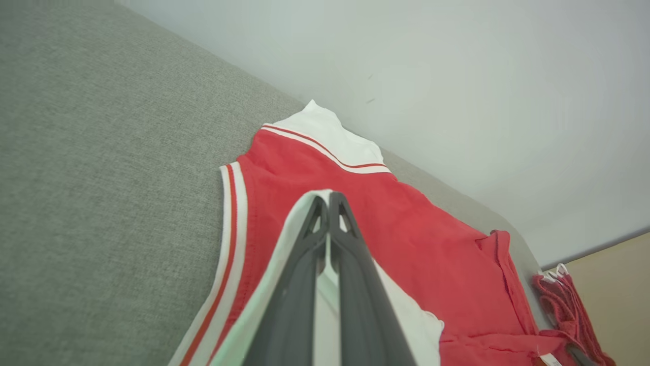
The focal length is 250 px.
Question: how far the spot at pixel 437,158 from the spot at pixel 433,41
A. 54.4 centimetres B. 28.0 centimetres
Answer: B. 28.0 centimetres

Question: Is the spot at pixel 437,158 farther from the camera than the spot at pixel 262,133, or is it the other way around?
A. the spot at pixel 262,133 B. the spot at pixel 437,158
Answer: B. the spot at pixel 437,158

Question: In the actual world, the spot at pixel 48,206 is how far from the spot at pixel 494,18?
A. 57.8 centimetres B. 105.2 centimetres
Answer: A. 57.8 centimetres

Question: Give me the depth of the spot at pixel 323,46.
A. 42.0 centimetres B. 67.2 centimetres
Answer: A. 42.0 centimetres

Question: need distance the spot at pixel 262,133 to the spot at pixel 323,46
A. 54.5 centimetres B. 201.2 centimetres C. 28.4 centimetres D. 104.8 centimetres
Answer: C. 28.4 centimetres

Question: Determine whether the spot at pixel 433,41 is located at a distance greater than 20 centimetres from the camera.
A. Yes B. No
Answer: A. Yes

